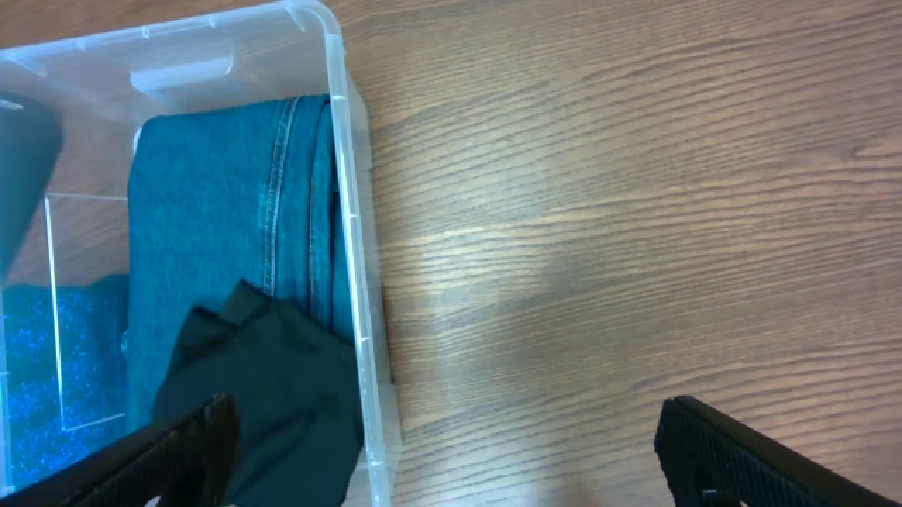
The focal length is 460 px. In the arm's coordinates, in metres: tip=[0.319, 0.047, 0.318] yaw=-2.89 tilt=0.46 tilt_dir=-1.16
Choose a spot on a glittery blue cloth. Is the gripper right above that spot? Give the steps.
Glittery blue cloth: at (51, 445)
Spot straight below the gripper: (477, 298)
Error right in the picture ≈ -0.320 m
Error up in the picture ≈ -0.107 m
Picture right, in the arm's axes = (cos(yaw), sin(yaw)) = (cos(-2.89), sin(-2.89)) = (-0.969, -0.249)
Picture up, in the arm's axes = (-sin(yaw), cos(yaw)) = (0.249, -0.969)
Move = error right × picture right + error up × picture up = -0.320 × (-0.969, -0.249) + (-0.107) × (0.249, -0.969) = (0.283, 0.183) m
Target = tip + move = (0.319, 0.047) + (0.283, 0.183) = (0.602, 0.230) m
Length of the move = √(0.283² + 0.183²) = 0.337 m
Lined up (within 0.02 m)? 0.337 ≥ 0.02, so no
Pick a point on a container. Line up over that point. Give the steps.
Container: at (258, 54)
Spot straight below the gripper: (477, 298)
Error right in the picture ≈ -0.163 m
Error up in the picture ≈ 0.190 m
Picture right, in the arm's axes = (cos(yaw), sin(yaw)) = (cos(-2.89), sin(-2.89)) = (-0.969, -0.249)
Picture up, in the arm's axes = (-sin(yaw), cos(yaw)) = (0.249, -0.969)
Move = error right × picture right + error up × picture up = -0.163 × (-0.969, -0.249) + 0.190 × (0.249, -0.969) = (0.205, -0.144) m
Target = tip + move = (0.319, 0.047) + (0.205, -0.144) = (0.524, -0.097) m
Length of the move = √(0.205² + (-0.144)²) = 0.251 m
Already lined up (within 0.02 m)? 0.251 ≥ 0.02, so no
